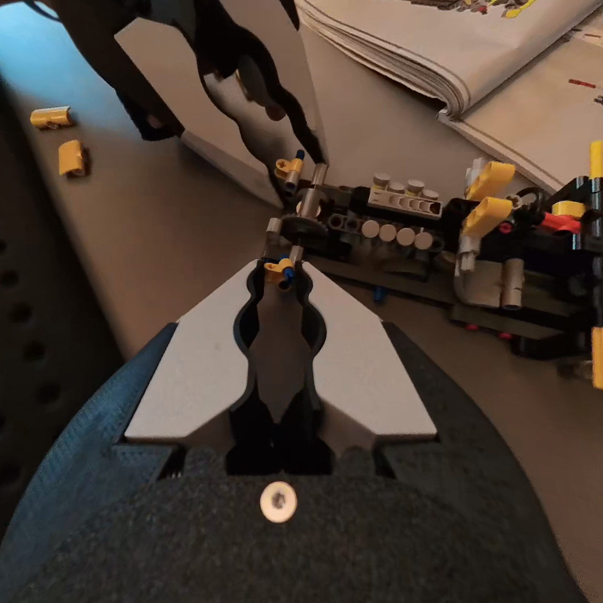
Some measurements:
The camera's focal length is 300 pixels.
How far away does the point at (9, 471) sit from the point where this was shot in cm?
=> Approximately 11.6 cm.
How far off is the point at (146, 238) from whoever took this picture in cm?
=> Approximately 17.6 cm.
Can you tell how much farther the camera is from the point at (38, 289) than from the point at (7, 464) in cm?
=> Approximately 2.5 cm.
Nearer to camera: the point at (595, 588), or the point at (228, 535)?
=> The point at (228, 535).
